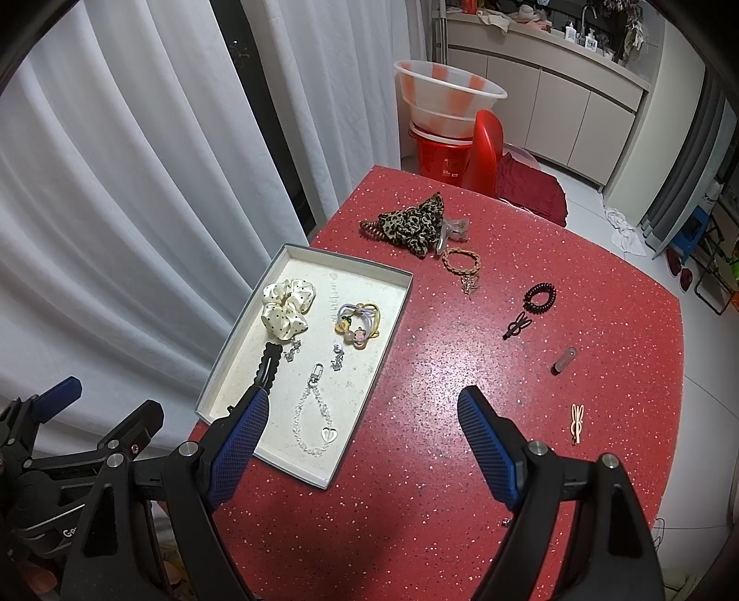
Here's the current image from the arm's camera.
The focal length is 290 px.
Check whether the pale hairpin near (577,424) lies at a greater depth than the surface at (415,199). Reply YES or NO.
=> NO
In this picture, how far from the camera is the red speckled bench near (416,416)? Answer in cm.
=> The red speckled bench near (416,416) sits 32.7 cm from the camera.
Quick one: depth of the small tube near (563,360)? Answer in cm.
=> The estimated depth of the small tube near (563,360) from the camera is 32.3 cm.
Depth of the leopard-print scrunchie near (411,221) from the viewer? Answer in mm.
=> The distance from the camera to the leopard-print scrunchie near (411,221) is 423 mm.
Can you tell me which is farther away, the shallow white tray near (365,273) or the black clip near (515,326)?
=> Of the shallow white tray near (365,273) and the black clip near (515,326), the more remote from the camera is the shallow white tray.
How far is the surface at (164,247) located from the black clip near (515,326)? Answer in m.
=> distance from the surface at (164,247) to the black clip near (515,326) is roughly 0.569 m
